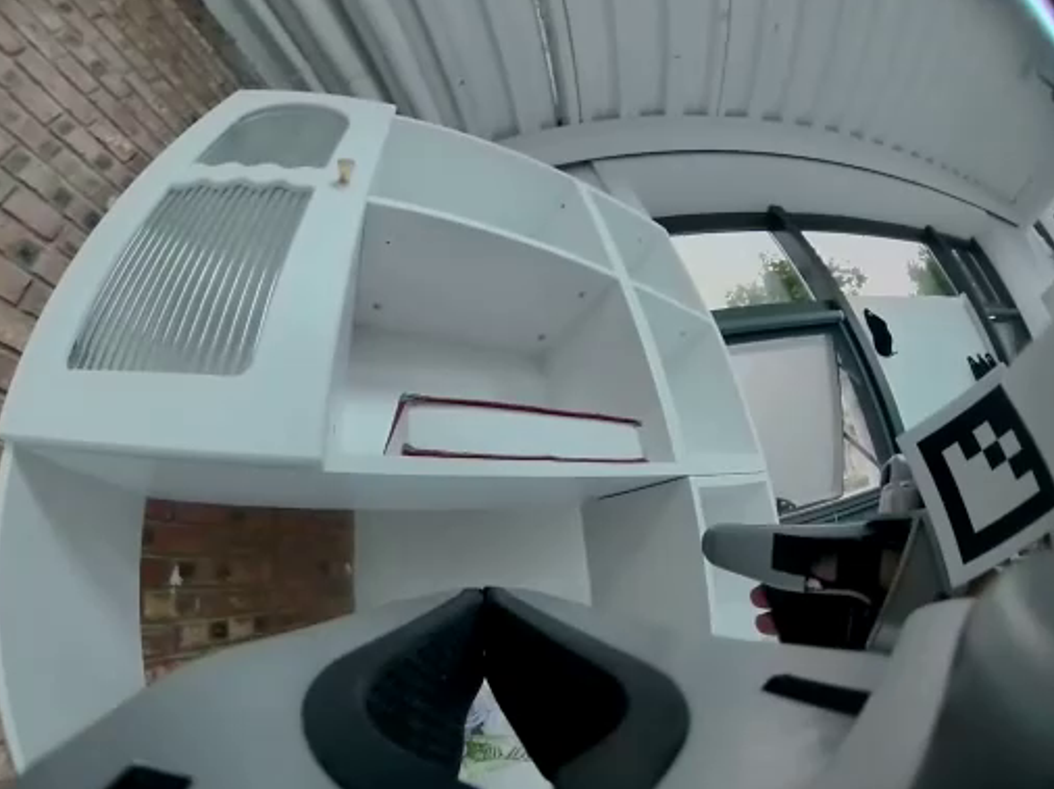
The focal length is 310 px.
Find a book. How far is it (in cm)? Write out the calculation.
Location: (517, 427)
Endpoints: (516, 460), (519, 404)
Size in the image = √((519 - 516)² + (460 - 404)²) = 56 px
Actual size ≈ 5.2 cm
Distance = focal length · actual size / size in the image = 310 · 5.2 / 56 = 28.8 cm
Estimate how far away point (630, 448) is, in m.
0.35
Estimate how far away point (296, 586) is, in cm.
67.3
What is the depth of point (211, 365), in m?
0.19
